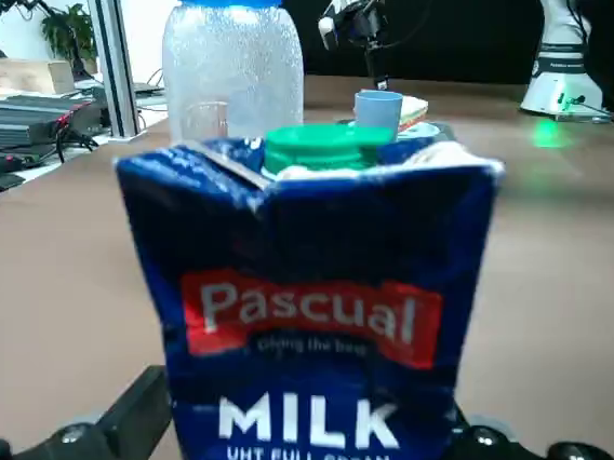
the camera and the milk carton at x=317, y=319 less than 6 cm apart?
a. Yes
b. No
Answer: b. No
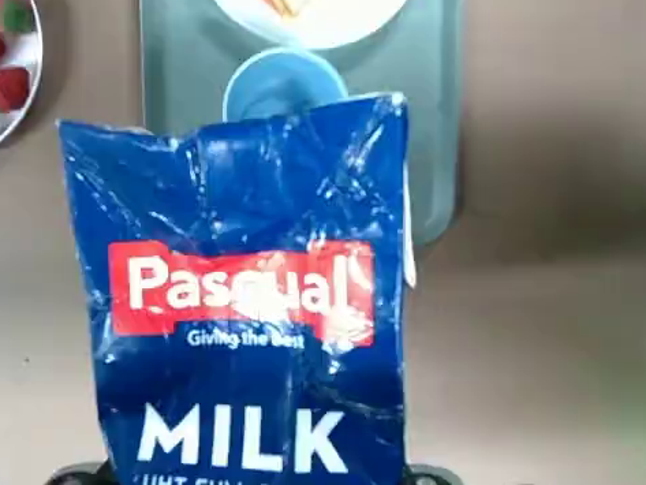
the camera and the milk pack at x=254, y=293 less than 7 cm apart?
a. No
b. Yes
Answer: a. No
